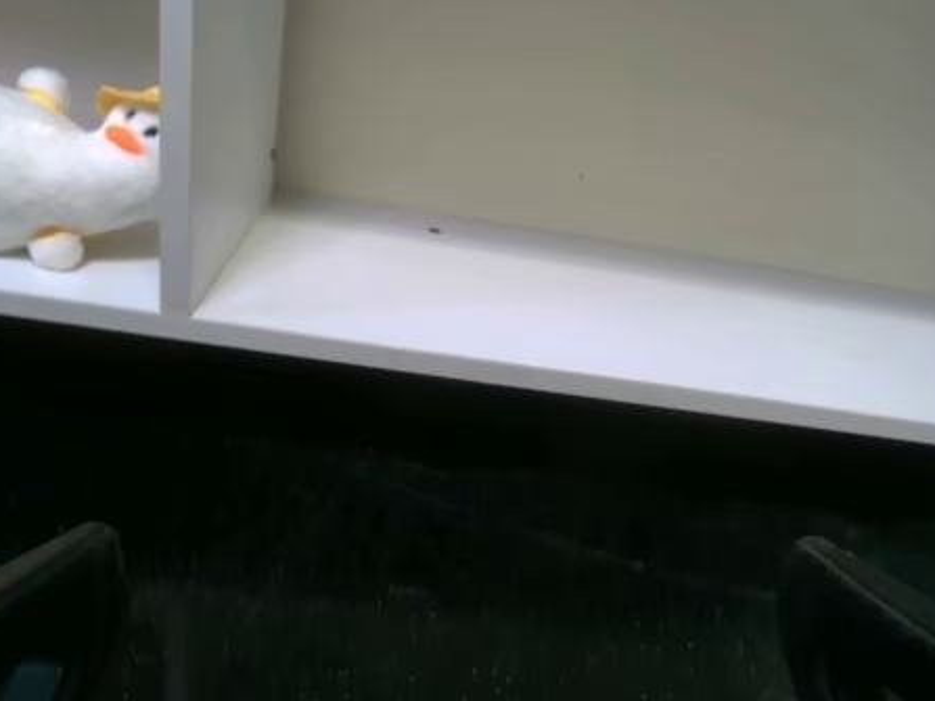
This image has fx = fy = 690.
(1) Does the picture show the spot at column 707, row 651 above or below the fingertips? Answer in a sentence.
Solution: The spot at column 707, row 651 appears below the fingertips in the picture.
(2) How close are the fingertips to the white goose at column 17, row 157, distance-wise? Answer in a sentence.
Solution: The straight-line distance between the gripper tips and the white goose at column 17, row 157 is 300 millimeters.
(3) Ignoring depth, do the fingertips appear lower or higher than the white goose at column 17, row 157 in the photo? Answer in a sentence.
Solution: The fingertips are lower in the photo.
